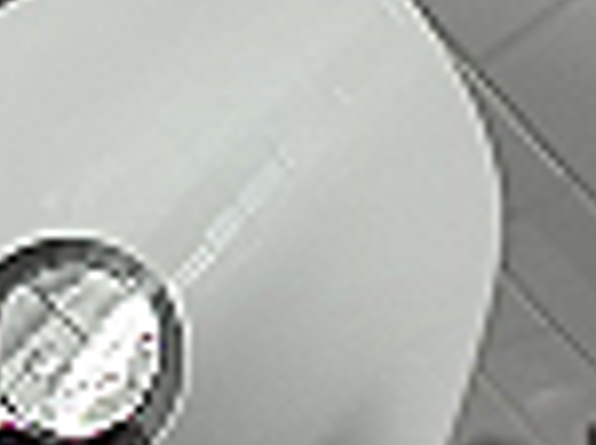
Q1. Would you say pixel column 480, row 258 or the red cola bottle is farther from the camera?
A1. This image doesn't seem to have a red cola bottle in it.

